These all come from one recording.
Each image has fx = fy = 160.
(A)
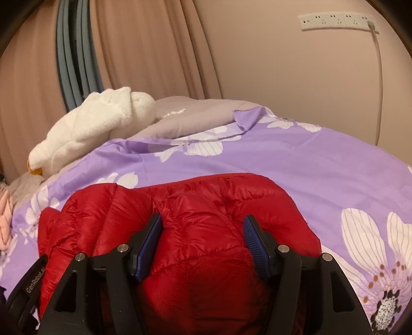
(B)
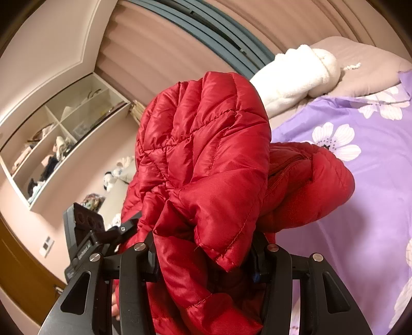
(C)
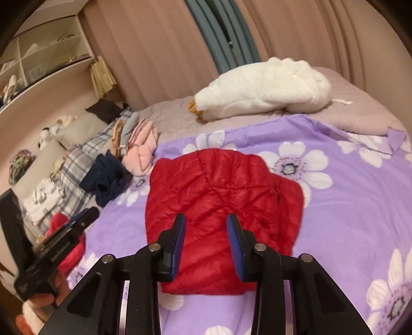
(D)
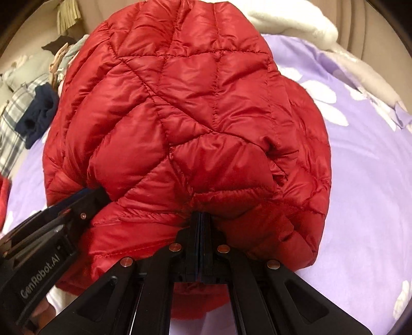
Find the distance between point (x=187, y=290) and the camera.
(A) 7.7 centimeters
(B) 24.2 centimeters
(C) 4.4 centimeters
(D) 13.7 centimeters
A
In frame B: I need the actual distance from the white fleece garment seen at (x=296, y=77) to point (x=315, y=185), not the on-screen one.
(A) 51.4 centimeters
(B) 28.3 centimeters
A
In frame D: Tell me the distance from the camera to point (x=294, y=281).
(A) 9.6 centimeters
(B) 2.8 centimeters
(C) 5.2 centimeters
C
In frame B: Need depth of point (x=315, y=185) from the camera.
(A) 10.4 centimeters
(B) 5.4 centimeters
A
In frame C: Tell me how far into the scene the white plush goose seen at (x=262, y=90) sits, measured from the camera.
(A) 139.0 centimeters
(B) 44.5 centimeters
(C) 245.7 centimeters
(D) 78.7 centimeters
B
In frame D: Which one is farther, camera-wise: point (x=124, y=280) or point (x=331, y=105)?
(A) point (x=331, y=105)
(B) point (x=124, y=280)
A
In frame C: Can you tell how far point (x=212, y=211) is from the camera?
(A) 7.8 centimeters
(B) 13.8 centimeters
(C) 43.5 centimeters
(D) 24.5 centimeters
D
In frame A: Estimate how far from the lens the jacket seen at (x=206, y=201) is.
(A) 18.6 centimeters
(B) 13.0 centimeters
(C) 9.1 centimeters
B
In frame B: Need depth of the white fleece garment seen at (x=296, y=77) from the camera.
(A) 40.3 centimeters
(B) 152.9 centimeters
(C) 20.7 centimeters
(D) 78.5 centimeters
A
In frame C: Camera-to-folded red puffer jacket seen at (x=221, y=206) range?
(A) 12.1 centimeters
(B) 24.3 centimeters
B
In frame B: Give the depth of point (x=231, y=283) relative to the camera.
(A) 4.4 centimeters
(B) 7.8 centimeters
B
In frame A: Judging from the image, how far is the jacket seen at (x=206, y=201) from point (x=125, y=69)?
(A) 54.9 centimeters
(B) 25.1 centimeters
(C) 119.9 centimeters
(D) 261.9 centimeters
C
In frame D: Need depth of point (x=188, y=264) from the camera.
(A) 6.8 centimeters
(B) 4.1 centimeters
A
